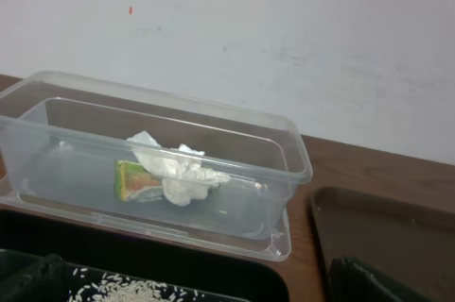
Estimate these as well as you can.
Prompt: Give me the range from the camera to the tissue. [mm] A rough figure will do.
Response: 300 mm

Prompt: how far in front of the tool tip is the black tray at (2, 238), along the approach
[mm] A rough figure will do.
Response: 145 mm

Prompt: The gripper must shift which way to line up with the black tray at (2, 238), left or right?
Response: left

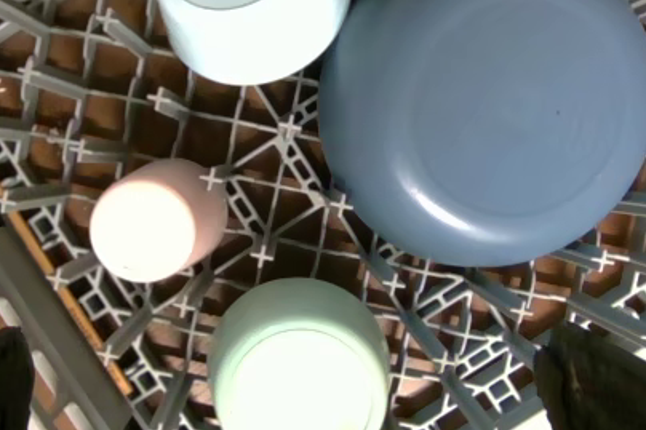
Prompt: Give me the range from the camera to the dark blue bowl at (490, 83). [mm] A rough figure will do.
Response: 273 mm

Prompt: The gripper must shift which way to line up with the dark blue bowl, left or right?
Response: right

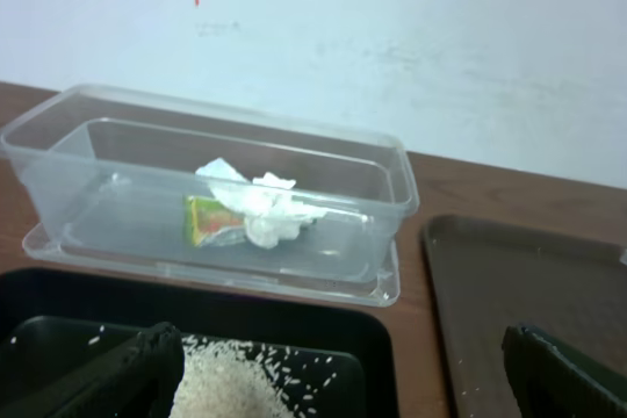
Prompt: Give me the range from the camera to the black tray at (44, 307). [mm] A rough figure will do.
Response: 269 mm

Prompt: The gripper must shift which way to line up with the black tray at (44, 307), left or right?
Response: left

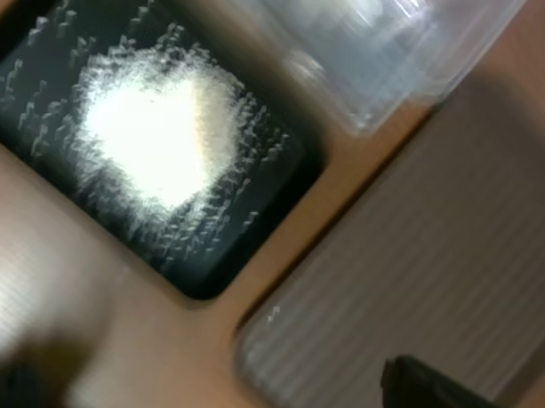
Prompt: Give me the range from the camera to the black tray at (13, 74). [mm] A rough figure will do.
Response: 356 mm

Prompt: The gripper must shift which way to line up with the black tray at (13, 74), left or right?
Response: left

